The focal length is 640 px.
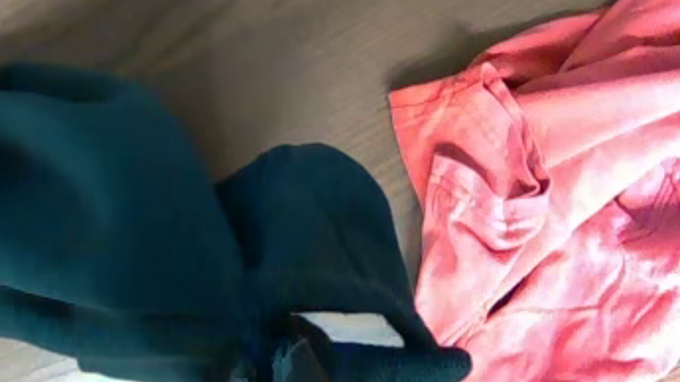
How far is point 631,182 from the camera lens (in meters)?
0.398

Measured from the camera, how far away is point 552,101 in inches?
15.01

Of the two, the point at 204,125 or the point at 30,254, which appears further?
the point at 204,125

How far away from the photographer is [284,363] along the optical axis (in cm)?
8.4

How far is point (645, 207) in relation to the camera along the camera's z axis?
41.8cm

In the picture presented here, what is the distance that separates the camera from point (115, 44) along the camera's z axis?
0.416 m

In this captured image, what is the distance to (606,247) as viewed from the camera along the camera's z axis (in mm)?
410

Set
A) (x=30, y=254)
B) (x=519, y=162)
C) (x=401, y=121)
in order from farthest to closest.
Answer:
1. (x=401, y=121)
2. (x=519, y=162)
3. (x=30, y=254)

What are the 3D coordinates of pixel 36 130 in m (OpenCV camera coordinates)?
(-0.175, -0.034, 0.349)

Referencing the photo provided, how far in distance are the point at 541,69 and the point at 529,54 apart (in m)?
0.013

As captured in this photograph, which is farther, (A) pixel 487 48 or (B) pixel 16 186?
(A) pixel 487 48

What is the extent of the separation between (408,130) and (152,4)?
19.2 centimetres

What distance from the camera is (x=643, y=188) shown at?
1.369 feet

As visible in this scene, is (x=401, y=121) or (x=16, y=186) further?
(x=401, y=121)

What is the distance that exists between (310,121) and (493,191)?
12.6 cm

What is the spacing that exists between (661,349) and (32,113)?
390 mm

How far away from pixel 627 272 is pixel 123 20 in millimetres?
356

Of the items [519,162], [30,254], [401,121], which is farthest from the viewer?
[401,121]

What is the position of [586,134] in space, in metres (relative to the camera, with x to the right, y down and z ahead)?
(0.139, -0.033, 0.384)

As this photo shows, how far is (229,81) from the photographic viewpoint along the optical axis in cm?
42.4

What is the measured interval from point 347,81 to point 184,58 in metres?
0.112

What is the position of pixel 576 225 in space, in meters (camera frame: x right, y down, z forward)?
(0.140, 0.020, 0.407)

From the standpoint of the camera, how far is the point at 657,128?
0.385 metres
